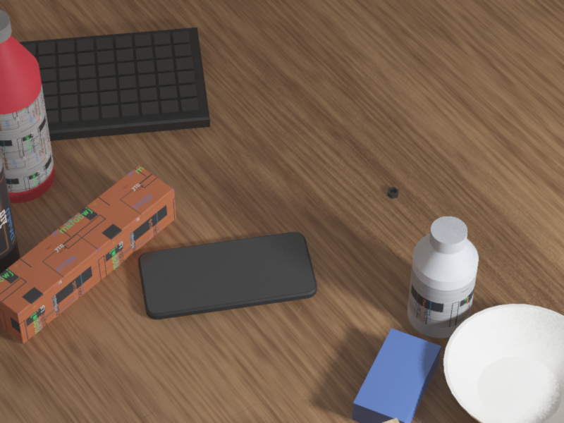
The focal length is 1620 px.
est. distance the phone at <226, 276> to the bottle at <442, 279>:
0.20 meters.
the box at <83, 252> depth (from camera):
1.39 meters.
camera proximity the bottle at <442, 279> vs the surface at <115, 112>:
The bottle at <442, 279>.
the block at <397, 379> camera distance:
1.33 meters.
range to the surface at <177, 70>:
1.58 meters.
